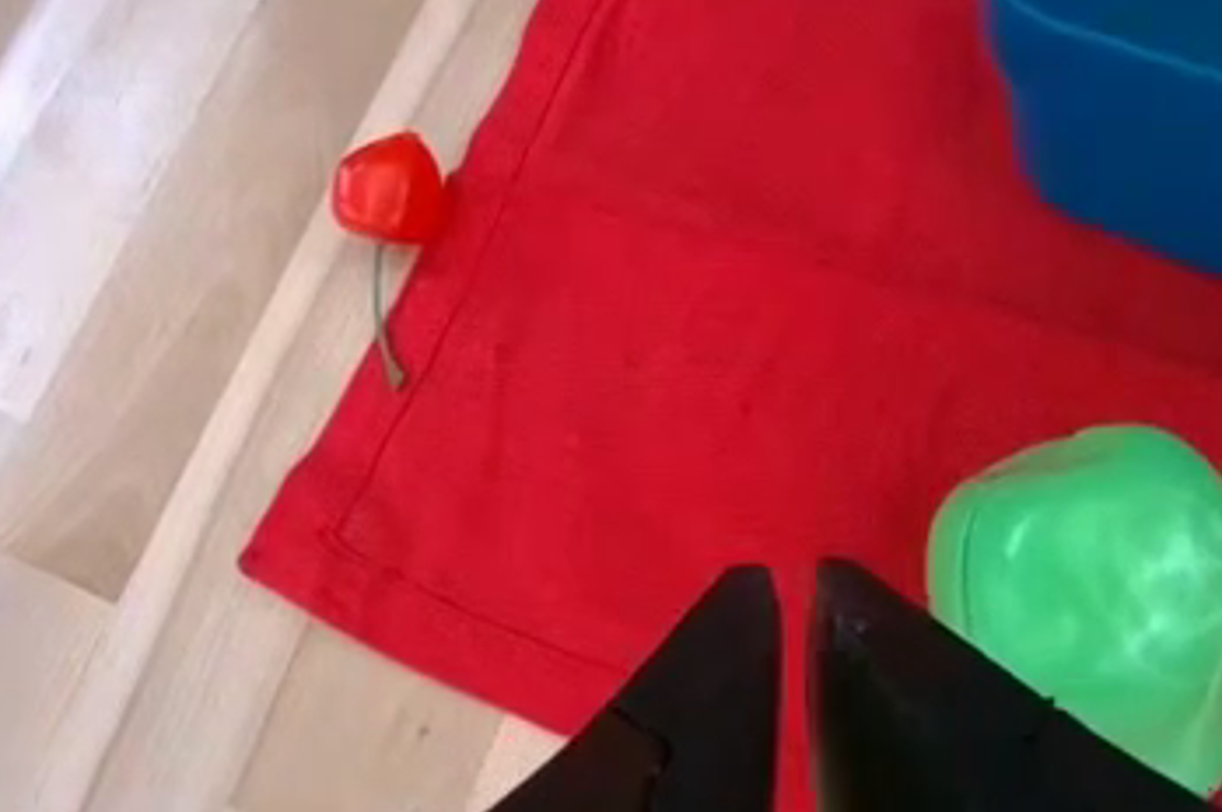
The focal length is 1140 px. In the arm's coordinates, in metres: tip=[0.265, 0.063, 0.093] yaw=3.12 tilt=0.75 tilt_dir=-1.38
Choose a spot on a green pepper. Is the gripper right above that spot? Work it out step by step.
Green pepper: at (1104, 589)
Where the gripper would land: (828, 741)
Offset right in the picture ≈ 0.043 m
Offset up in the picture ≈ 0.016 m
Picture right, in the arm's axes = (cos(yaw), sin(yaw)) = (cos(3.12), sin(3.12)) = (-1.000, 0.022)
Picture up, in the arm's axes = (-sin(yaw), cos(yaw)) = (-0.022, -1.000)
Move = offset right * picture right + offset up * picture up = 0.043 * (-1.000, 0.022) + 0.016 * (-0.022, -1.000) = (-0.043, -0.015) m
Goal = tip + move = (0.265, 0.063) + (-0.043, -0.015) = (0.222, 0.048) m
Length of the move = sqrt((-0.043)^2 + (-0.015)^2) = 0.046 m
Lined up (within 0.02 m)? 0.046 >= 0.02, so no
